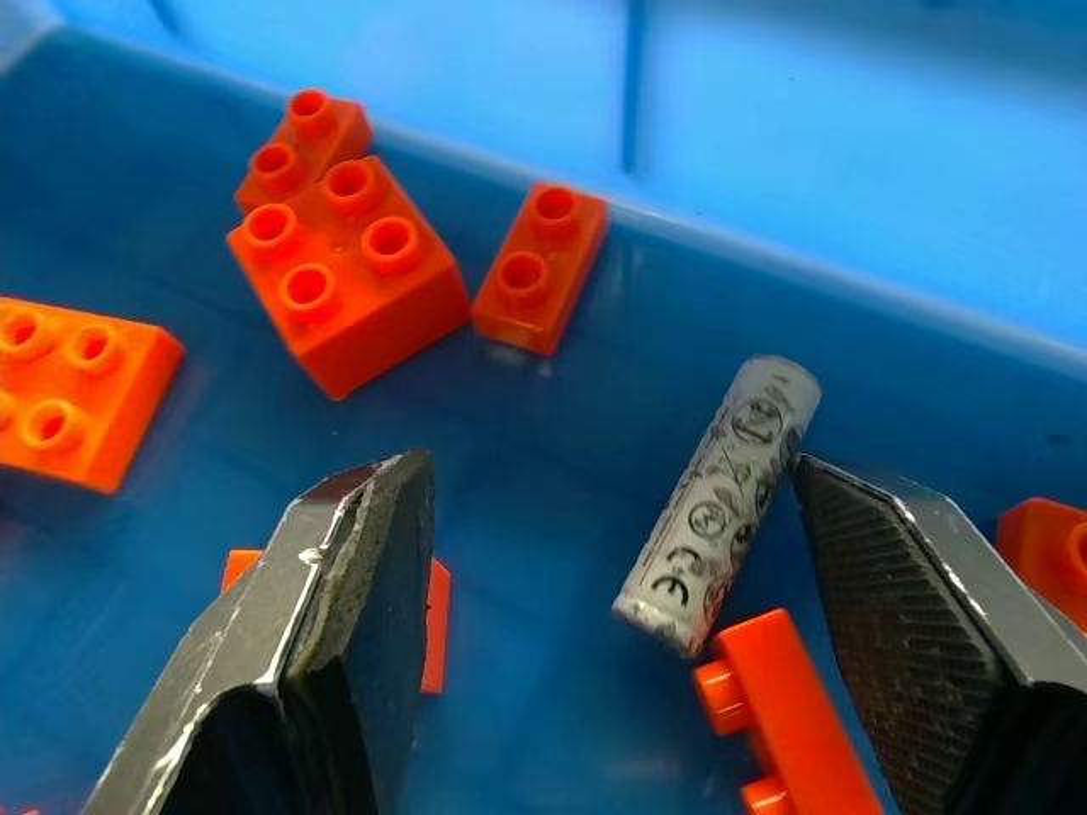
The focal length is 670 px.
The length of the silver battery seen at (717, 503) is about five centimetres.
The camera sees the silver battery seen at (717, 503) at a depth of ten centimetres.
